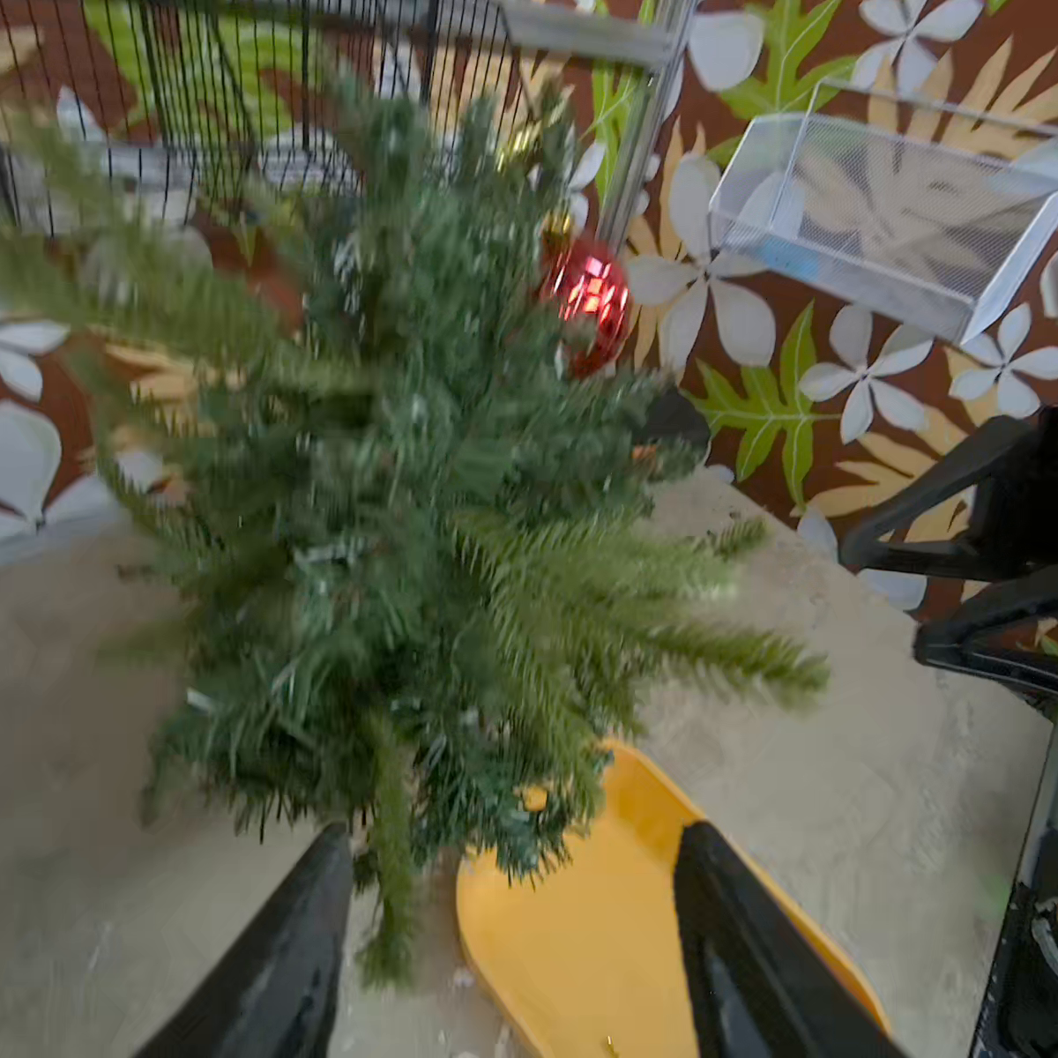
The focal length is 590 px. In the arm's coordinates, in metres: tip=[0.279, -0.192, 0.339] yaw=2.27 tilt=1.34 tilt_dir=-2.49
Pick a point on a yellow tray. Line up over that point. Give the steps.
Yellow tray: pixel (555, 953)
Where the gripper would land: below the picture
Gap right in the picture: about 0.091 m
Gap up in the picture: about 0.080 m
Picture right, in the arm's axes = (cos(yaw), sin(yaw)) = (cos(2.27), sin(2.27)) = (-0.644, 0.765)
Picture up, in the arm's axes = (-sin(yaw), cos(yaw)) = (-0.765, -0.644)
Move = gap right * picture right + gap up * picture up = 0.091 * (-0.644, 0.765) + 0.080 * (-0.765, -0.644) = (-0.120, 0.018) m
Goal = tip + move = (0.279, -0.192) + (-0.120, 0.018) = (0.159, -0.174) m
Distance to move = sqrt((-0.120)^2 + 0.018^2) = 0.121 m
Already lined up (within 0.02 m)? 0.121 >= 0.02, so no
